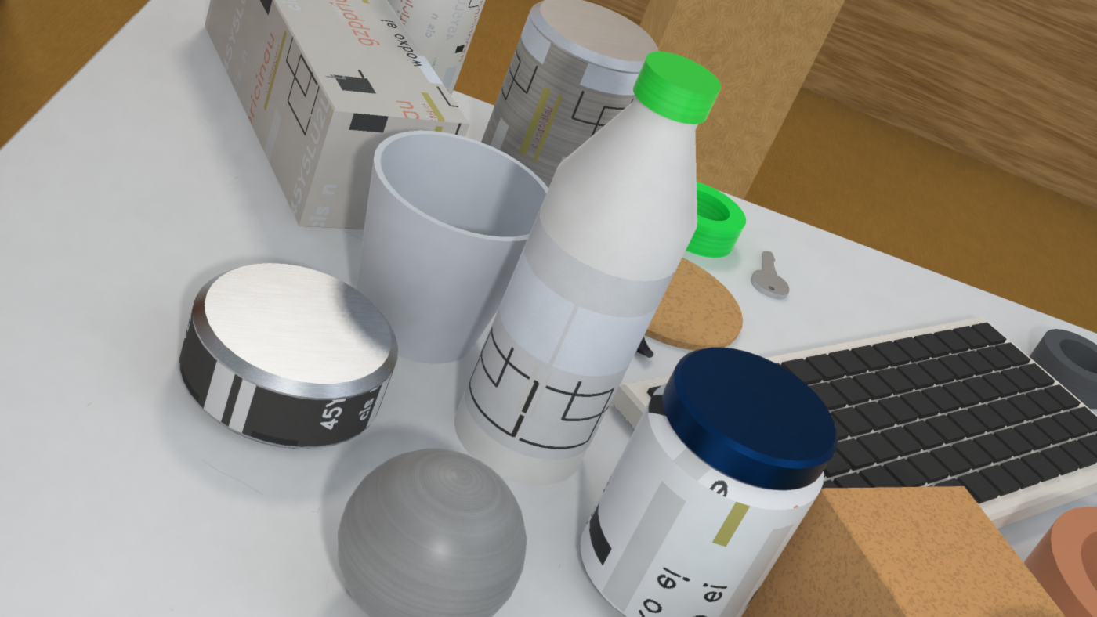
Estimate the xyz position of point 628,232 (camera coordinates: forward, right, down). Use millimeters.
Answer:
(516, 30, -29)

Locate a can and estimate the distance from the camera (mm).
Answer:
[287, 355], 542 mm

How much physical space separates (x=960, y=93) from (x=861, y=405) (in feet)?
9.655

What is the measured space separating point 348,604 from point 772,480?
0.521ft

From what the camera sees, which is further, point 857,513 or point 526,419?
point 526,419

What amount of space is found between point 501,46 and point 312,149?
7.993 ft

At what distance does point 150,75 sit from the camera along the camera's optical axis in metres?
0.747

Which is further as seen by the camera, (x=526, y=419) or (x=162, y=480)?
(x=526, y=419)

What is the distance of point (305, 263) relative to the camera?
658 mm

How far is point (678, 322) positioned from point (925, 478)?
5.85 inches

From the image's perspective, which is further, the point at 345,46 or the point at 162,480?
the point at 345,46

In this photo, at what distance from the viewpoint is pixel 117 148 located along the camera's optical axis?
0.680 metres

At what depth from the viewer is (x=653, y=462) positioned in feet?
1.671

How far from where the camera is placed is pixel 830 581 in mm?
518

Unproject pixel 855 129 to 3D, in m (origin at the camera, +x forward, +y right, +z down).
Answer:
(3.398, 0.754, -0.440)

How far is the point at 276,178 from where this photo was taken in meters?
0.709

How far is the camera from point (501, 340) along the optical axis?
0.563 metres

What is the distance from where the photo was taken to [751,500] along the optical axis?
496 millimetres
